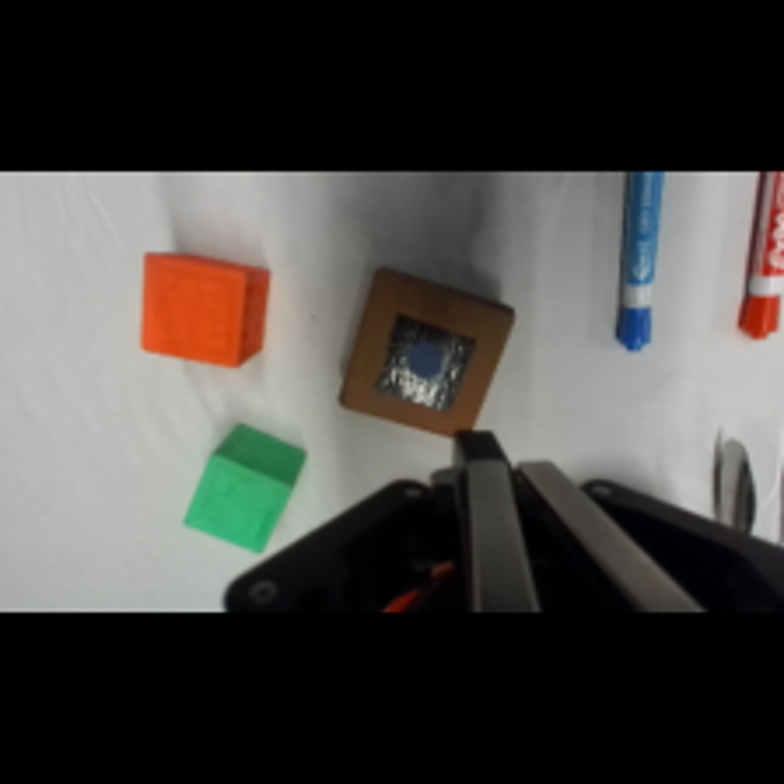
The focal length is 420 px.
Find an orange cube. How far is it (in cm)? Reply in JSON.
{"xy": [211, 313], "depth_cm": 24.3}
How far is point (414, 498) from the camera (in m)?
0.108
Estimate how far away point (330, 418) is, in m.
0.315
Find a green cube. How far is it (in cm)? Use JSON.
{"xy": [243, 491], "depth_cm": 27.4}
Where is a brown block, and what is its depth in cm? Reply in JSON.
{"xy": [393, 295], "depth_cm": 25.4}
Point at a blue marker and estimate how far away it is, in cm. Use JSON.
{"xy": [645, 190], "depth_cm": 26.0}
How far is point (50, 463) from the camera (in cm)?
32.5
